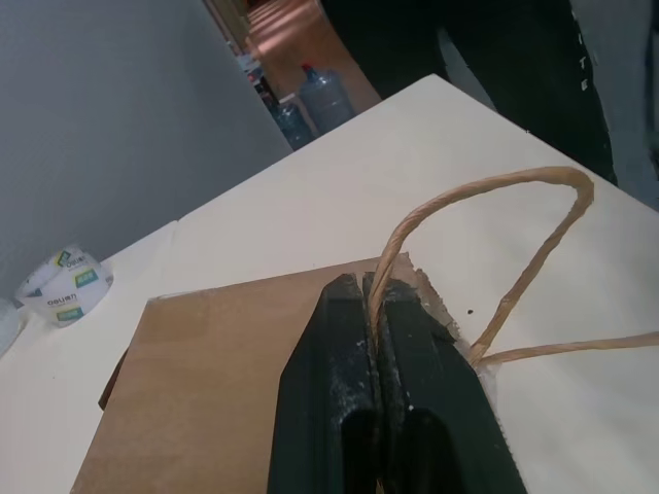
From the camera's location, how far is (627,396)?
0.162 meters

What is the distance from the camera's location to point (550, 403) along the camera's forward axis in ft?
0.561

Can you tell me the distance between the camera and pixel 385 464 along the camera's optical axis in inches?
2.53

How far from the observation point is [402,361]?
6.3 cm

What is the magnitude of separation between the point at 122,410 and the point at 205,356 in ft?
0.096

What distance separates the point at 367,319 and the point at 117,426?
0.315 feet

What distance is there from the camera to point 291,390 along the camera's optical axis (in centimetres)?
6.4

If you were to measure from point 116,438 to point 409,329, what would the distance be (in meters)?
0.102

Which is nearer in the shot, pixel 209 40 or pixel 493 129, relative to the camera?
pixel 493 129

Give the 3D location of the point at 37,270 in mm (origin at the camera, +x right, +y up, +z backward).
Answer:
(-375, -25, -519)

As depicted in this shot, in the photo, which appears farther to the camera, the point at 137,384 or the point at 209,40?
the point at 209,40

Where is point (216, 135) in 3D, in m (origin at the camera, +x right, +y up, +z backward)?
(-0.244, 0.253, -0.886)

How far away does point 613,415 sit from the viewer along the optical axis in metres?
0.160

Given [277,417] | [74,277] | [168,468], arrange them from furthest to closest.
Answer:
[74,277], [168,468], [277,417]

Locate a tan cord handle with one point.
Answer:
(557, 236)

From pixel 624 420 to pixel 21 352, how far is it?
0.608m

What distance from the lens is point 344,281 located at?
0.285 ft

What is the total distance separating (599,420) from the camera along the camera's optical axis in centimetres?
16.0
